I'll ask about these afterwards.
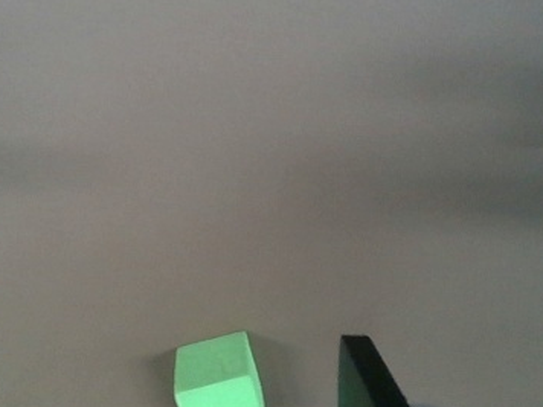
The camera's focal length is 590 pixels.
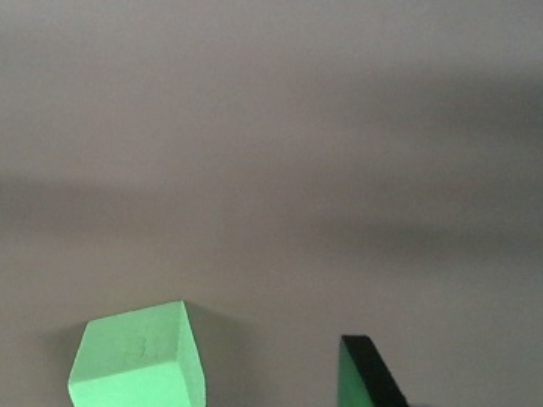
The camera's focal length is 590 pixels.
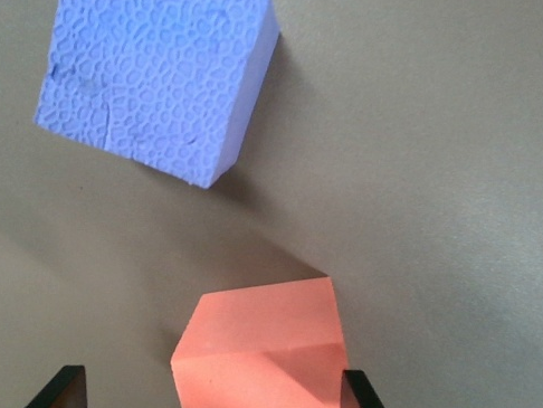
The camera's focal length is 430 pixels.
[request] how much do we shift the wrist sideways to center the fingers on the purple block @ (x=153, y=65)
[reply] Left 0.016 meters
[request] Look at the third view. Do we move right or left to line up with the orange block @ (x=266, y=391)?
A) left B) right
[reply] B
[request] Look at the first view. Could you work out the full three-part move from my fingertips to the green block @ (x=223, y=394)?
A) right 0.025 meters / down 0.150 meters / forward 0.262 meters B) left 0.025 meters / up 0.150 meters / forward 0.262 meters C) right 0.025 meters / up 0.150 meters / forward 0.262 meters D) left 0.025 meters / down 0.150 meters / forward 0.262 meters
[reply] A
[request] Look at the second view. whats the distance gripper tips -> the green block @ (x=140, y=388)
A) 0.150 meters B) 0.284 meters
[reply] A
